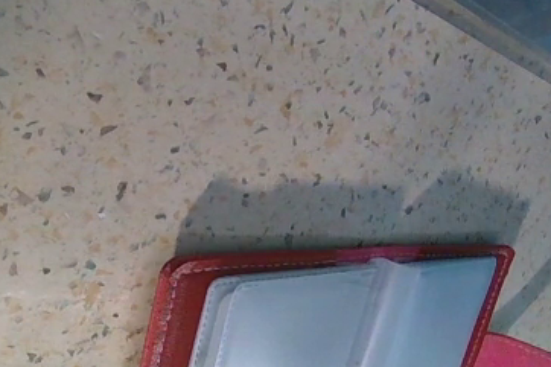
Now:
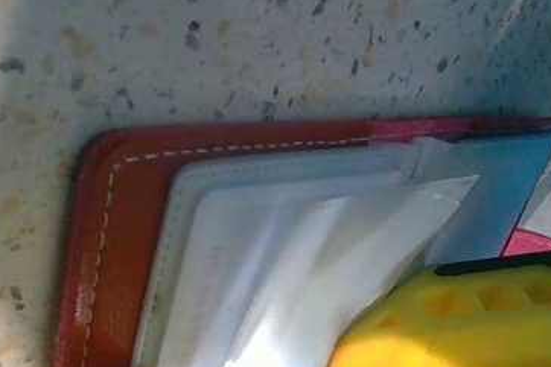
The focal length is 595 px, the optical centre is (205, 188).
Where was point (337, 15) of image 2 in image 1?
[328, 185]
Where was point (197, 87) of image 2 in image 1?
[247, 225]
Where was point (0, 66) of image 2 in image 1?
[156, 216]
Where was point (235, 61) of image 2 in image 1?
[268, 212]
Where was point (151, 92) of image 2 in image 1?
[223, 227]
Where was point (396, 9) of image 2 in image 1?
[368, 179]
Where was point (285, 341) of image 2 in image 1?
out of view
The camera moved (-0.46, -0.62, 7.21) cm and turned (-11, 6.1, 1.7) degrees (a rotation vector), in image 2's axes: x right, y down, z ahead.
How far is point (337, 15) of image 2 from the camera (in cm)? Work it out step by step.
Same point in image 1: (328, 185)
Lens distortion: small
Corrected for the turn = (328, 185) rotated by (11, -6.1, -1.7) degrees = (263, 67)
Parallax in x = 263 − 337 = -74 px
Pixels from centre = 263 − 205 = 58 px
Depth = (focal length × move right − pixels from centre × move ahead) ÷ parallax = (595 × (-0.46) − 58 × 7.21) ÷ (-74) = (-273.7 − 418.18) ÷ (-74) = -691.88 ÷ (-74) = 9.3 cm
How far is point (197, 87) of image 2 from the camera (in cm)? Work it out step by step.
Same point in image 1: (247, 225)
Lens distortion: small
Corrected for the turn = (247, 225) rotated by (11, -6.1, -1.7) degrees = (183, 110)
Parallax in y = 110 − 87 = 23 px
Pixels from centre = 110 − 188 = -78 px
Depth = (focal length × move down − pixels from centre × move ahead) ÷ parallax = (595 × (-0.62) − (-78) × 7.21) ÷ 23 = (-368.9 − (-562.38)) ÷ 23 = 193.48 ÷ 23 = 8.4 cm
